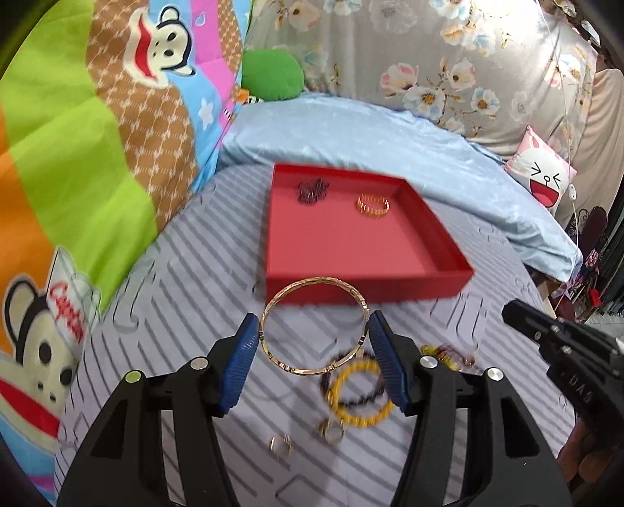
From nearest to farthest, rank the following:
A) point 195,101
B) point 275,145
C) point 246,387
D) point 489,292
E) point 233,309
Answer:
1. point 246,387
2. point 233,309
3. point 489,292
4. point 195,101
5. point 275,145

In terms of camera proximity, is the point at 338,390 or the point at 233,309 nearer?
the point at 338,390

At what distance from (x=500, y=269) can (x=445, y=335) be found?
22.6cm

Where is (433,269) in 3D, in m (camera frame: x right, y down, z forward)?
(0.172, 0.022, 0.308)

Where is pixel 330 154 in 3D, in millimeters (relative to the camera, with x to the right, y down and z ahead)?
(39, -200, 457)

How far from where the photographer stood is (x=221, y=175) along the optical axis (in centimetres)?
41.6

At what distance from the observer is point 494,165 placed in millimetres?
860

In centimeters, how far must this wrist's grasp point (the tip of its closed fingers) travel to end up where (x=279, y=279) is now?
8.0

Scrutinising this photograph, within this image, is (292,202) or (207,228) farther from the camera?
(292,202)

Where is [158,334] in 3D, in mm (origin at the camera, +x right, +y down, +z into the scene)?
(-148, 78, 188)

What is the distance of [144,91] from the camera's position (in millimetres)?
222

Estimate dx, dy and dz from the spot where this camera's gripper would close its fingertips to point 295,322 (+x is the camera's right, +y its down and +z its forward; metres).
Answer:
(-0.016, 0.033, 0.097)

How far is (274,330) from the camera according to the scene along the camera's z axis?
0.22 m

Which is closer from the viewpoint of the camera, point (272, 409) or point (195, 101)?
point (272, 409)

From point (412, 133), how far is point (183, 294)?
37.20 inches

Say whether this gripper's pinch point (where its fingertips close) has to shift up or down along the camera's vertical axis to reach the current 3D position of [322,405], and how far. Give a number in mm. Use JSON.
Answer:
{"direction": "down", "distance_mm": 93}

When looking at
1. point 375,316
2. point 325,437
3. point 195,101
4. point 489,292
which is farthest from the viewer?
point 195,101

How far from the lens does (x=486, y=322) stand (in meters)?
0.25

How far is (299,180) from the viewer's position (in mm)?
393

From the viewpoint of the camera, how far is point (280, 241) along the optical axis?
1.002 ft

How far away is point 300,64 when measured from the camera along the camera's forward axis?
2.922 feet

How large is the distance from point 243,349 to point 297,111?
0.82 m

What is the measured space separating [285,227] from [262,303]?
12.5 cm

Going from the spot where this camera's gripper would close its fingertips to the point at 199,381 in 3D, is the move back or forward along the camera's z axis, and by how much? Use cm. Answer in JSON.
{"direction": "back", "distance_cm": 6.9}

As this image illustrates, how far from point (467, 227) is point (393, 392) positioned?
1.532ft

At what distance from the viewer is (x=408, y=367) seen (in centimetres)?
7.0

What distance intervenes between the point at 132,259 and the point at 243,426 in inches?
9.04
